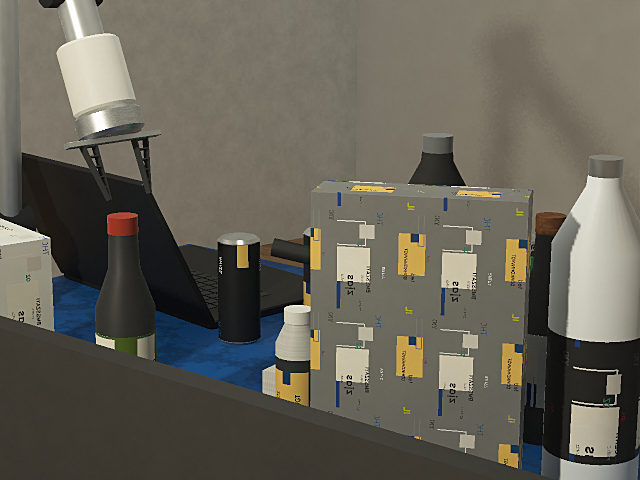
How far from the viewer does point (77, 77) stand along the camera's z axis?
1.420 metres

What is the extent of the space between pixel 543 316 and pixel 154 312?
385mm

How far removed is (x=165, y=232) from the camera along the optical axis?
1633 mm

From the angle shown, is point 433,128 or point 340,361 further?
point 433,128

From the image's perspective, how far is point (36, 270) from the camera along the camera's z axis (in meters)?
1.358

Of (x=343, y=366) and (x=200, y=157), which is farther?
(x=200, y=157)

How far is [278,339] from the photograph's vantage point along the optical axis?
1379 mm

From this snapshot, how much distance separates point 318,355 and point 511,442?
18.5 cm

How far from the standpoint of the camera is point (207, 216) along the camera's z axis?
4814 millimetres

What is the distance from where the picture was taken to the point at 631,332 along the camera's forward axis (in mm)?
1163

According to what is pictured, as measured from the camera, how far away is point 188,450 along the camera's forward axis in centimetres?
86.8

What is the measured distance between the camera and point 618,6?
4178 mm

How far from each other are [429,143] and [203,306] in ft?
1.704

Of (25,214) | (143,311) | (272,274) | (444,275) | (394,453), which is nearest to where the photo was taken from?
(394,453)

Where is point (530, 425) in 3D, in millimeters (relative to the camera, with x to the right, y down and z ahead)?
(212, 187, 1334)

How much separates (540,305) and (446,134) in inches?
7.57

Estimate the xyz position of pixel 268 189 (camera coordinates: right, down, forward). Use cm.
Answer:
(-19.3, -19.0, 497.7)
